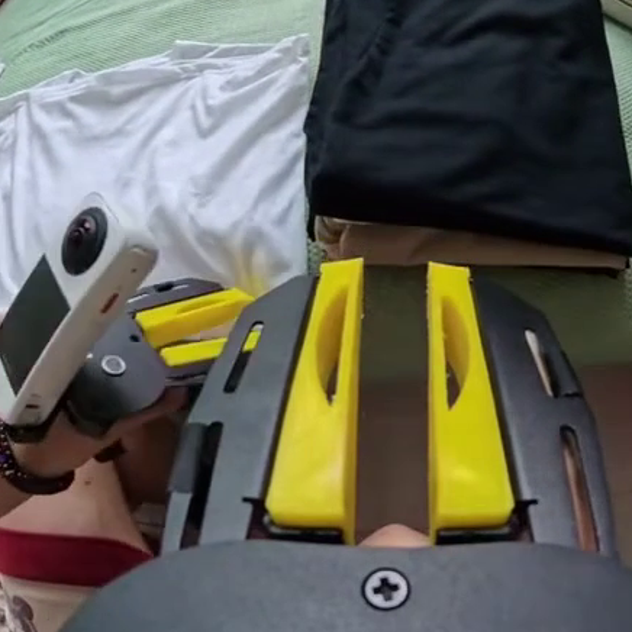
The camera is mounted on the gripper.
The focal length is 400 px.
Q: Estimate how far from the lens point (580, 612) is. Roughly is fine.
A: 38 mm.
Q: What's the range from the camera to point (445, 193)? Roughly is fine.
A: 233 mm.
Q: So how far away from us is point (452, 450) in this picture? Roughly is fine.
A: 69 mm.
